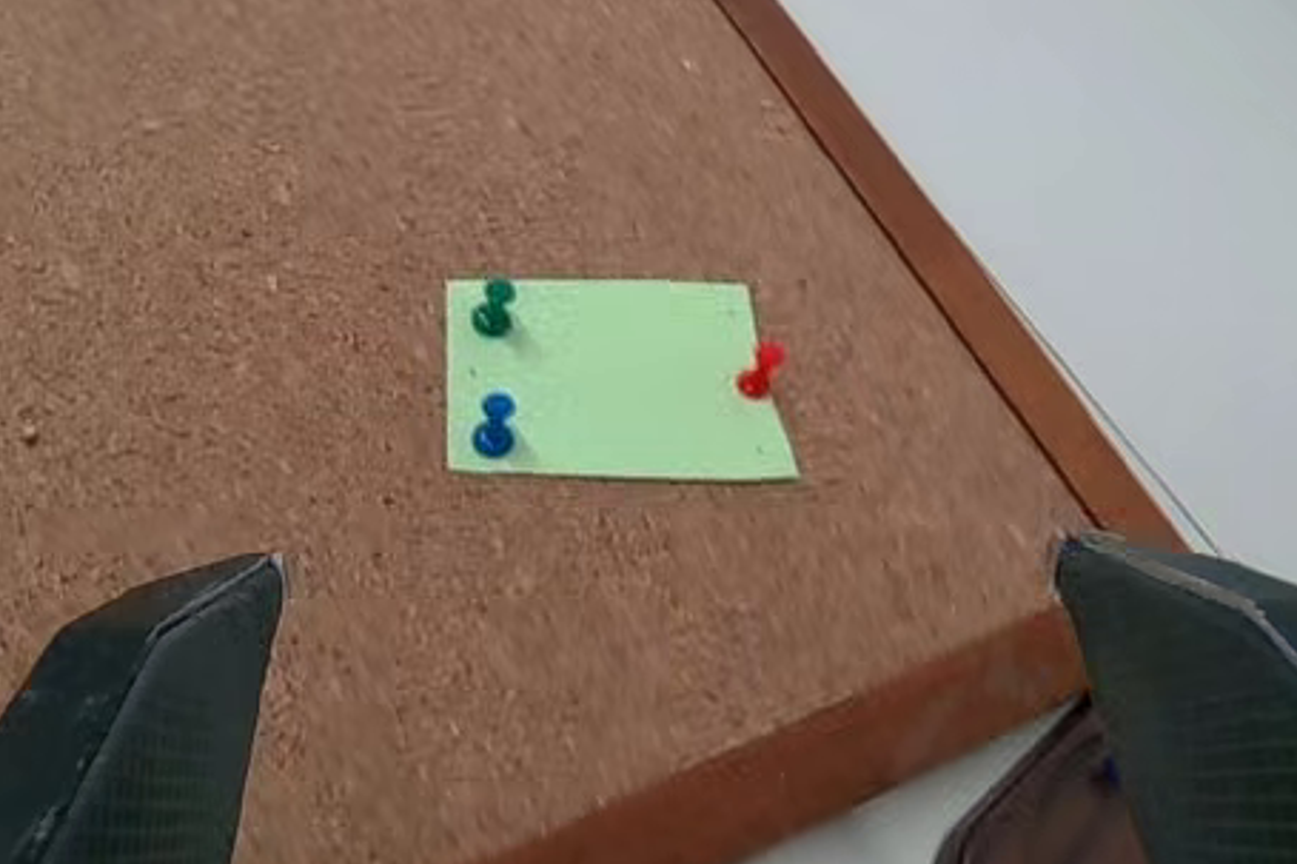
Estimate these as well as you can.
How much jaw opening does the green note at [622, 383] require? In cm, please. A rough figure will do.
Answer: 6 centimeters
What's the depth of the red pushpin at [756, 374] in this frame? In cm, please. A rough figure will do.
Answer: 25 centimeters
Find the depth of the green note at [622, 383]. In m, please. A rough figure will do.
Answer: 0.24 meters
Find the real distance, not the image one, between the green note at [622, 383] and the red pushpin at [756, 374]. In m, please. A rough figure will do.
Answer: 0.03 meters
